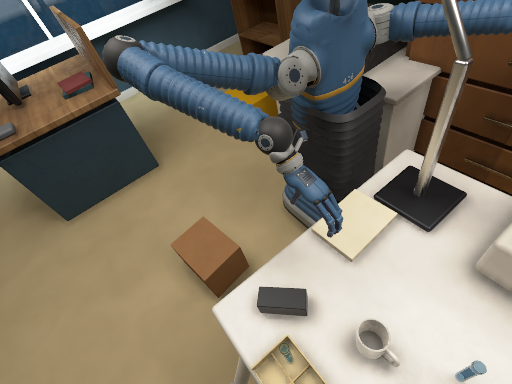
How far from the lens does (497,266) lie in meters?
0.675

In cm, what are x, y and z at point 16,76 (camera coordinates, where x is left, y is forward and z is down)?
(253.1, 297.6, -122.1)

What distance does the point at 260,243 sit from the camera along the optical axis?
182.6cm

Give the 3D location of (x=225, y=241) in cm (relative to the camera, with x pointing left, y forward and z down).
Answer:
(17.3, 160.2, 28.2)

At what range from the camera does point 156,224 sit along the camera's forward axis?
2124 millimetres

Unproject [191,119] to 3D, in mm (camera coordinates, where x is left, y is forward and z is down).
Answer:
(689, 3010, -775)

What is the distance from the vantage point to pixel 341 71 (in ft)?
3.500

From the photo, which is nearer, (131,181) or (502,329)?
(502,329)

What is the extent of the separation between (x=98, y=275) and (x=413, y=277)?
6.341ft

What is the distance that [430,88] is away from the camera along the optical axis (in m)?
1.586

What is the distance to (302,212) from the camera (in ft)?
5.741

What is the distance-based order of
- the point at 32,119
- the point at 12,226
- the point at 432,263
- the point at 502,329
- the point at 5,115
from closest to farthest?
the point at 502,329 < the point at 432,263 < the point at 32,119 < the point at 5,115 < the point at 12,226

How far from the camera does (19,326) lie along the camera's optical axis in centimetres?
179.6

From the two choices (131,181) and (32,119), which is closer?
(32,119)

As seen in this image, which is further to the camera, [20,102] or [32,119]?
[20,102]

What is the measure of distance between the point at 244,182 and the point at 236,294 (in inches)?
56.47

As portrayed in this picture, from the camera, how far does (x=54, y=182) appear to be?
6.964 ft

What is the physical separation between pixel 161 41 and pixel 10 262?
295.4 centimetres

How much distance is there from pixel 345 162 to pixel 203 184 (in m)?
1.347

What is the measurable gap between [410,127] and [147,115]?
274.3 cm

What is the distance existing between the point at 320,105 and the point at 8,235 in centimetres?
277.5

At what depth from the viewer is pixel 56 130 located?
198.0 cm

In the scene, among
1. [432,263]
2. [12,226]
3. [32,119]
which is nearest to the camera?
[432,263]
